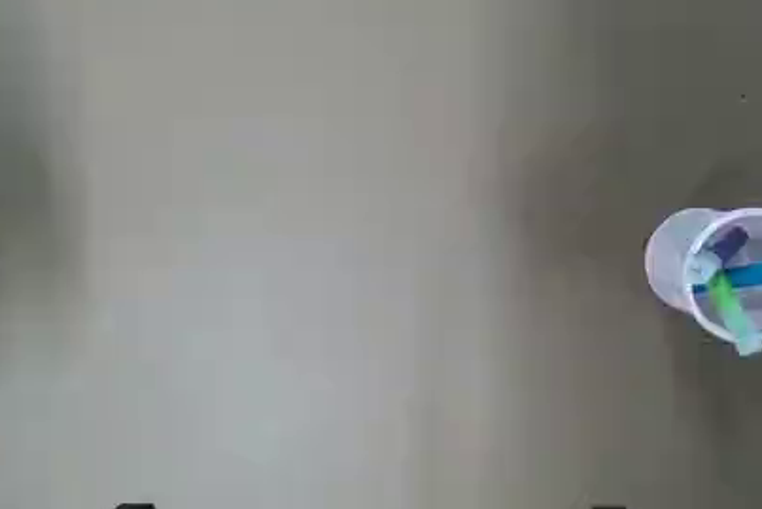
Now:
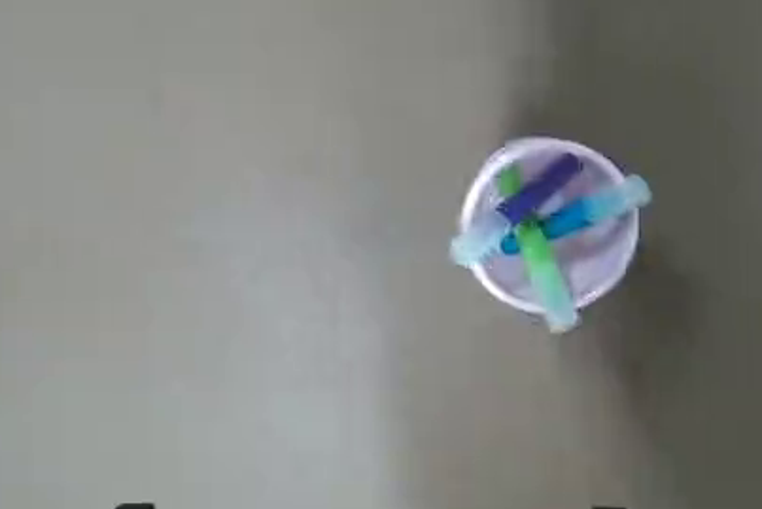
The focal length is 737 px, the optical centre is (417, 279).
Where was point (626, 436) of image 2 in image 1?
[705, 466]
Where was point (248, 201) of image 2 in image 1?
[473, 191]
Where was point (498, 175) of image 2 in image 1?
[722, 226]
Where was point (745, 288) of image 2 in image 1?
out of view
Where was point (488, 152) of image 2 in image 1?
[675, 211]
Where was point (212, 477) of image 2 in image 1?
[349, 417]
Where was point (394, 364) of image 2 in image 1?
[543, 358]
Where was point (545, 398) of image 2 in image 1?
[653, 419]
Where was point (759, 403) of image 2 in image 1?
out of view
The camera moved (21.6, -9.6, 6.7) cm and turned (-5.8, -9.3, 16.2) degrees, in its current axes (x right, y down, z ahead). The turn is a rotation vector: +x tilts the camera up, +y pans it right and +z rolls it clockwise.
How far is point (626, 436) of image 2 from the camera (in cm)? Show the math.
In image 1: (705, 466)
Lens distortion: small
With the camera's turn undone = (705, 466) rotated by (5.8, 9.3, -16.2) degrees = (881, 291)
Disparity in x = 881 − 626 = 255 px
Pixels from centre = 881 − 417 = 464 px
Depth = (focal length × move right − pixels from centre × move ahead) ÷ disparity = (737 × 21.6 − 464 × 6.7) ÷ 255 = (15919.2 − 3108.8) ÷ 255 = 12810.4 ÷ 255 = 50.2 cm
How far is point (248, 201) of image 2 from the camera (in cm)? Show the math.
In image 1: (473, 191)
Lens distortion: small
With the camera's turn undone = (473, 191) rotated by (5.8, 9.3, -16.2) degrees = (557, 82)
Disparity in x = 557 − 248 = 309 px
Pixels from centre = 557 − 417 = 140 px
Depth = (focal length × move right − pixels from centre × move ahead) ÷ disparity = (737 × 21.6 − 140 × 6.7) ÷ 309 = (15919.2 − 938) ÷ 309 = 14981.2 ÷ 309 = 48.5 cm
